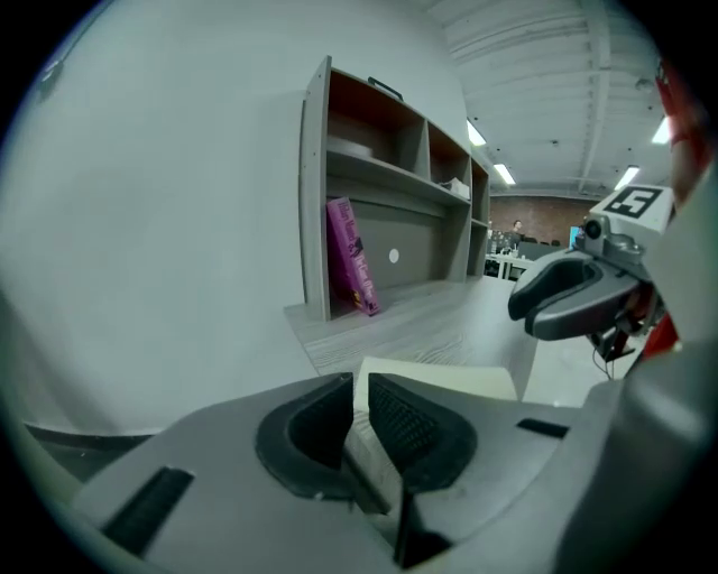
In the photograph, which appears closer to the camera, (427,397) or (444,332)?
(427,397)

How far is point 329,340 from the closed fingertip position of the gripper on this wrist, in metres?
0.181

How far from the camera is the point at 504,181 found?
319.1 cm

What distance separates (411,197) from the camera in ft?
1.798

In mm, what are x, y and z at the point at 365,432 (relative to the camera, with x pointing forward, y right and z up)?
(123, 4, -131)

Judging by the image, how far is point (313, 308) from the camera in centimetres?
39.4

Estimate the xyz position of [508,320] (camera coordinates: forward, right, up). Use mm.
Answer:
(324, 354, -80)

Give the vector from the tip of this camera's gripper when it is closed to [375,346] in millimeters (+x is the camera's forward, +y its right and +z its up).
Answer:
(149, 16, -43)

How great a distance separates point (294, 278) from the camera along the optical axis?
16.31 inches

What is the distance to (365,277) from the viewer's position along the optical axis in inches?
12.95

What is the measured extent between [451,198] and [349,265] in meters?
0.507

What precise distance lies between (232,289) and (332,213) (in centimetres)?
28.8

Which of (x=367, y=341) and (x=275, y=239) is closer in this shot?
(x=367, y=341)

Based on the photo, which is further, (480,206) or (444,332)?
(480,206)

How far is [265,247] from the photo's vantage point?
1.185 ft

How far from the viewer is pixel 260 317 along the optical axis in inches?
15.18

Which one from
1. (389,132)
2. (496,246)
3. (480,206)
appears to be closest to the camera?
(389,132)

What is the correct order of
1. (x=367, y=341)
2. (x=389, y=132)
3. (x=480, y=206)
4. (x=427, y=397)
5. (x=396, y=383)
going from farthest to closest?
(x=480, y=206), (x=389, y=132), (x=367, y=341), (x=396, y=383), (x=427, y=397)

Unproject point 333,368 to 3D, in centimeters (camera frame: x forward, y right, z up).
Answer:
(21.0, -3.5, -10.9)

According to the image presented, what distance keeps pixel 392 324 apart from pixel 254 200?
41.0 centimetres

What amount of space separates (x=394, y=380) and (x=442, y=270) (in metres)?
0.762

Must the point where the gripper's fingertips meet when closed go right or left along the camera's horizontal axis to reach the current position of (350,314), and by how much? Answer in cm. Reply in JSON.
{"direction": "left", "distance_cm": 3.0}

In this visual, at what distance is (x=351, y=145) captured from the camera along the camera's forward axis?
402 millimetres

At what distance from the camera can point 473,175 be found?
680 mm

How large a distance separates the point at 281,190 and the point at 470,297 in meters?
0.619

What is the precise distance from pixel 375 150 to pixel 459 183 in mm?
336

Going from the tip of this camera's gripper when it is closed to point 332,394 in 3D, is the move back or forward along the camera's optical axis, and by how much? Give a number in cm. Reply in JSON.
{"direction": "back", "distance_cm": 2.7}
